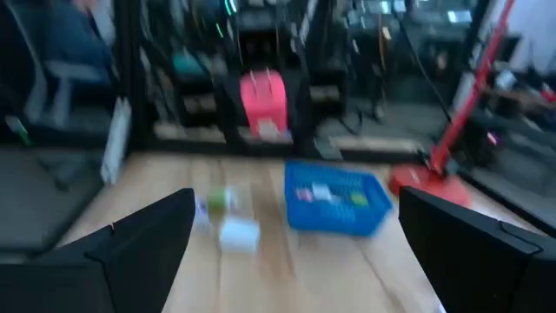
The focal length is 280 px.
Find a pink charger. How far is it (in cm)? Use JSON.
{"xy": [271, 122], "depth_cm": 22.1}
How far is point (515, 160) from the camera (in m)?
2.988
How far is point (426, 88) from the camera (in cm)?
484.8
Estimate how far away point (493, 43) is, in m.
0.555
